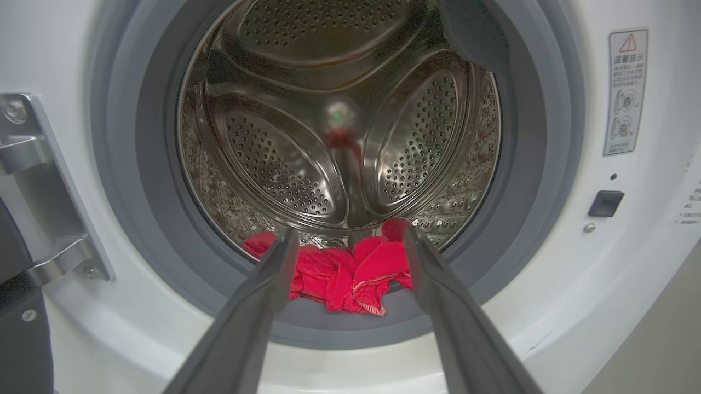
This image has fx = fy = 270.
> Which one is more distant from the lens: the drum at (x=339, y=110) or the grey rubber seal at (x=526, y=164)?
The drum
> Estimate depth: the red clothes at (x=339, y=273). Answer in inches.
11.3 inches
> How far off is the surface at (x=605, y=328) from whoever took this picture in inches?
9.6 inches
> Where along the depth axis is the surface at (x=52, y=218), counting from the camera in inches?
6.8 inches
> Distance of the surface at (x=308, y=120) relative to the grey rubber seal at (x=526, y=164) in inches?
15.4 inches
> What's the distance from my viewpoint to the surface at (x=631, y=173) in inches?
7.3 inches
